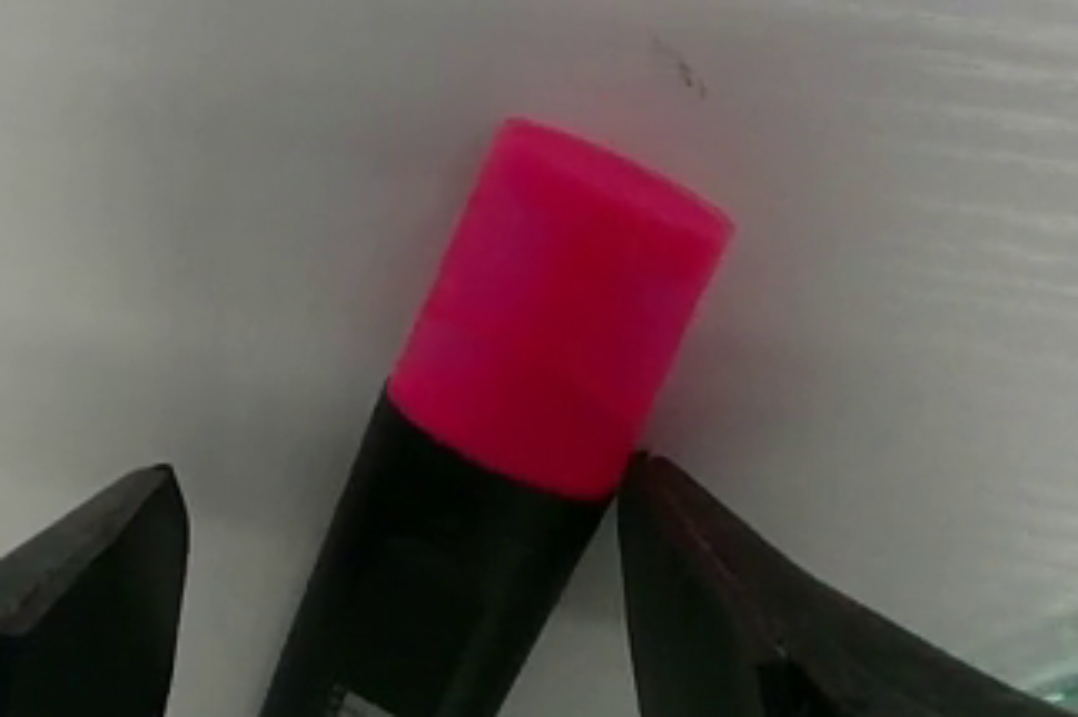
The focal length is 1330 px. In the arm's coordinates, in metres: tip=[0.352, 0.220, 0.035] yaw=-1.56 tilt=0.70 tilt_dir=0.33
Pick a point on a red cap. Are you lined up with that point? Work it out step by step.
Red cap: at (579, 265)
Going straight down, the gripper lands at: (400, 493)
Gap right in the picture ≈ 0.022 m
Gap up in the picture ≈ 0.029 m
Picture right, in the arm's axes = (cos(yaw), sin(yaw)) = (cos(-1.56), sin(-1.56)) = (0.011, -1.000)
Picture up, in the arm's axes = (-sin(yaw), cos(yaw)) = (1.000, 0.011)
Move = gap right * picture right + gap up * picture up = 0.022 * (0.011, -1.000) + 0.029 * (1.000, 0.011) = (0.029, -0.022) m
New position = tip + move = (0.352, 0.220) + (0.029, -0.022) = (0.381, 0.198) m
Distance to move = sqrt(0.029^2 + (-0.022)^2) = 0.036 m
Lined up (within 0.02 m)? 0.036 >= 0.02, so no
